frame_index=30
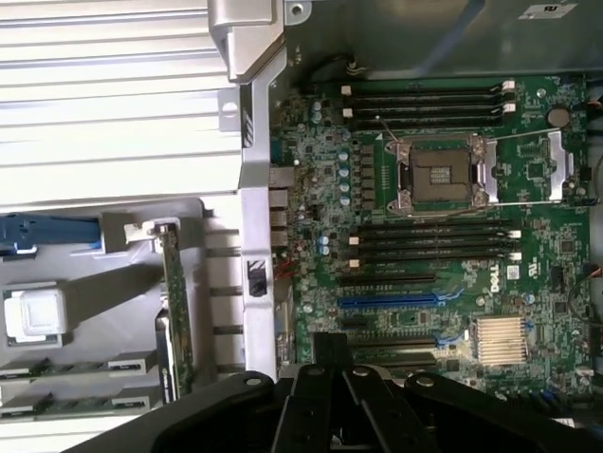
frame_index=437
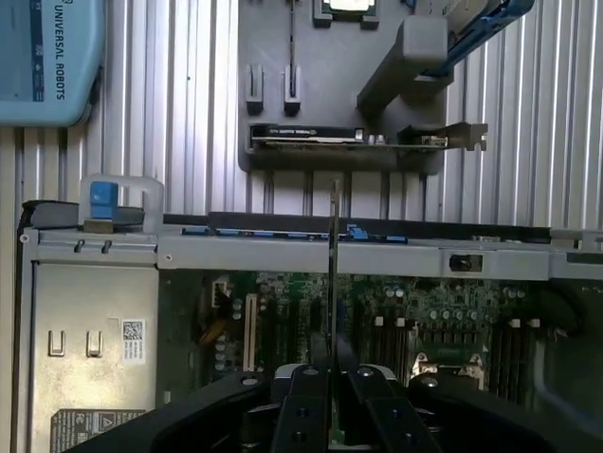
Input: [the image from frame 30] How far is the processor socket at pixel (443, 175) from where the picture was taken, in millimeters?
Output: 351
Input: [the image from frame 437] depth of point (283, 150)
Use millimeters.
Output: 337
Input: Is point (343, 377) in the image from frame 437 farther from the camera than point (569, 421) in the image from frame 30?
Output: No
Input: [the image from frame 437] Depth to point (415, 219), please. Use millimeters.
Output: 387
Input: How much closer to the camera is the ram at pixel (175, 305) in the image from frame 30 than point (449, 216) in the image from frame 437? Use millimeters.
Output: 81
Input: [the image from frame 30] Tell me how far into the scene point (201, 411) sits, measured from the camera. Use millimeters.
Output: 86
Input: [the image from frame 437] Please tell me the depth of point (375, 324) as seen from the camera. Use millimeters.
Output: 348
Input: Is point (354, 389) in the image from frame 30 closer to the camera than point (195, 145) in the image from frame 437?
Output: Yes
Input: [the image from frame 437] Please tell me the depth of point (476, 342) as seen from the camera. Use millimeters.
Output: 371
